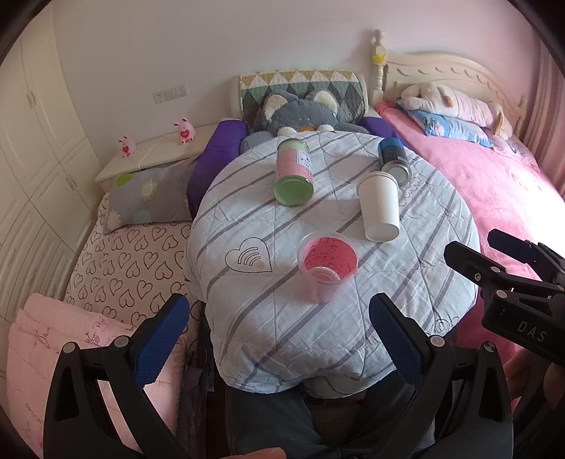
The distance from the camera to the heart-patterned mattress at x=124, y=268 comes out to 0.84 m.
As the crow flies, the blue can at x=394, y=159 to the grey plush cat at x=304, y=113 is 0.71 m.
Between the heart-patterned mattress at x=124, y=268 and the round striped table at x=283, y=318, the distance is 0.94 m.
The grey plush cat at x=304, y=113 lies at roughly 0.91 m from the camera.
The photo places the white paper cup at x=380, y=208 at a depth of 0.28 m.
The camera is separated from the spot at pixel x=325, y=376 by 0.30 m.
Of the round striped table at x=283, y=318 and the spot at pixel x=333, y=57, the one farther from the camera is the spot at pixel x=333, y=57.
